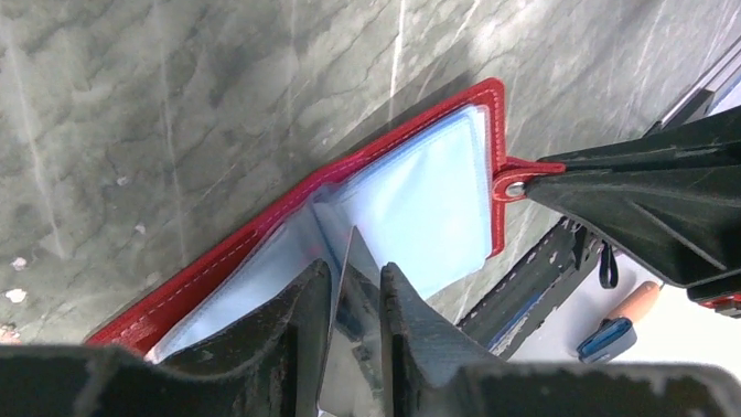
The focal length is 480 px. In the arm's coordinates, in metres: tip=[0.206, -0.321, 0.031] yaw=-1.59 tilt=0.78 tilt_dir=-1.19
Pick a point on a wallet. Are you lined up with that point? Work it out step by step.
Wallet: at (415, 191)
Going straight down, the gripper lands at: (346, 261)
Error right in the picture ≈ 0.036 m
Error up in the picture ≈ 0.009 m
Picture right, in the arm's axes = (cos(yaw), sin(yaw)) = (cos(-1.59), sin(-1.59)) = (-0.019, -1.000)
Picture up, in the arm's axes = (-sin(yaw), cos(yaw)) = (1.000, -0.019)
Move = error right × picture right + error up × picture up = 0.036 × (-0.019, -1.000) + 0.009 × (1.000, -0.019) = (0.008, -0.036) m
New position = tip + move = (0.206, -0.321) + (0.008, -0.036) = (0.214, -0.357) m
Length of the move = √(0.008² + (-0.036)²) = 0.037 m
Lined up (within 0.02 m)? 0.037 ≥ 0.02, so no
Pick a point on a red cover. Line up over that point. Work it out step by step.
Red cover: at (139, 327)
Going straight down, the gripper lands at: (346, 261)
Error right in the picture ≈ -0.059 m
Error up in the picture ≈ -0.007 m
Picture right, in the arm's axes = (cos(yaw), sin(yaw)) = (cos(-1.59), sin(-1.59)) = (-0.019, -1.000)
Picture up, in the arm's axes = (-sin(yaw), cos(yaw)) = (1.000, -0.019)
Move = error right × picture right + error up × picture up = -0.059 × (-0.019, -1.000) + (-0.007) × (1.000, -0.019) = (-0.006, 0.059) m
New position = tip + move = (0.206, -0.321) + (-0.006, 0.059) = (0.200, -0.262) m
Length of the move = √((-0.006)² + 0.059²) = 0.059 m
Already lined up (within 0.02 m)? 0.059 ≥ 0.02, so no
